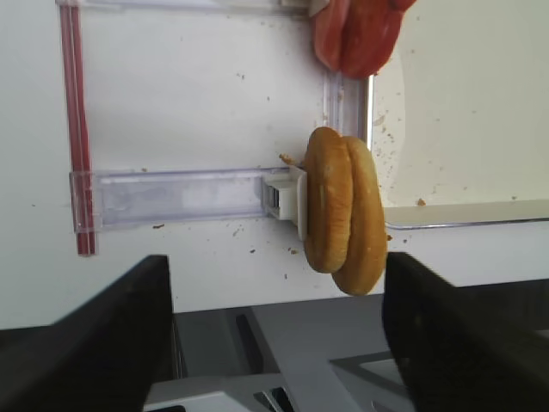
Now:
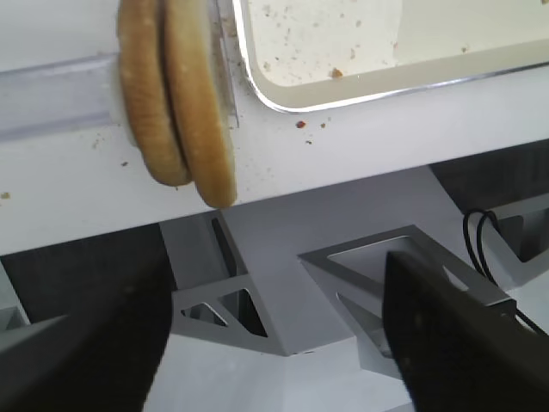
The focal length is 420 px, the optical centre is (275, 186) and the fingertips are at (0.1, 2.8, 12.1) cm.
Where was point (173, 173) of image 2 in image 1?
[340, 262]
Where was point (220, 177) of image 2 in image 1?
[378, 270]
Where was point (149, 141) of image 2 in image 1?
[336, 237]
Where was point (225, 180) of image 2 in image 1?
[378, 272]
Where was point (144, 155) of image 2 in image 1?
[327, 246]
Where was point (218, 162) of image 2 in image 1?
[381, 259]
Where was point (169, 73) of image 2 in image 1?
[356, 193]
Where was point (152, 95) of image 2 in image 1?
[347, 206]
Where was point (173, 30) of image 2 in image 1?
[360, 165]
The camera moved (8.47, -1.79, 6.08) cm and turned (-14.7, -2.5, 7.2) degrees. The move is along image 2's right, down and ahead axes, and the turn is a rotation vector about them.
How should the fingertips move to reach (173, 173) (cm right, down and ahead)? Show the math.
Same point in image 1: (340, 262)
Lens distortion: small
With the camera's turn undone = (340, 262) rotated by (14.7, 2.5, -7.2) degrees = (360, 144)
Disparity in x = 360 - 173 = 187 px
Pixels from centre = 360 - 275 = 85 px
Depth = (focal length × move right - pixels from centre × move ahead) / disparity = (420 × 8.47 - 85 × 6.08) / 187 = (3557.4 - 516.8) / 187 = 3040.6 / 187 = 16.3 cm
Right of the camera = (x - centre x) × depth / focal length = (173 - 275) × 16.3 / 420 = -4.0 cm
Down from the camera = (y - centre y) × depth / focal length = (173 - 186) × 16.3 / 420 = -0.5 cm
Offset = (right, down, depth) - fingertips = (-4.0, -0.5, 16.3) - (0.1, 2.8, 12.1) = (-4.1, -3.3, 4.2) cm
Would the fingertips close on that exact spot? no
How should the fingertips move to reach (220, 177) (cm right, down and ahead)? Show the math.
Same point in image 1: (378, 270)
Lens distortion: small
With the camera's turn undone = (378, 270) rotated by (14.7, 2.5, -7.2) degrees = (399, 147)
Disparity in x = 399 - 220 = 179 px
Pixels from centre = 399 - 275 = 124 px
Depth = (focal length × move right - pixels from centre × move ahead) / disparity = (420 × 8.47 - 124 × 6.08) / 179 = (3557.4 - 753.92) / 179 = 2803.48 / 179 = 15.7 cm
Right of the camera = (x - centre x) × depth / focal length = (220 - 275) × 15.7 / 420 = -2.1 cm
Down from the camera = (y - centre y) × depth / focal length = (177 - 186) × 15.7 / 420 = -0.3 cm
Offset = (right, down, depth) - fingertips = (-2.1, -0.3, 15.7) - (0.1, 2.8, 12.1) = (-2.2, -3.1, 3.6) cm
Would the fingertips close on that exact spot? no
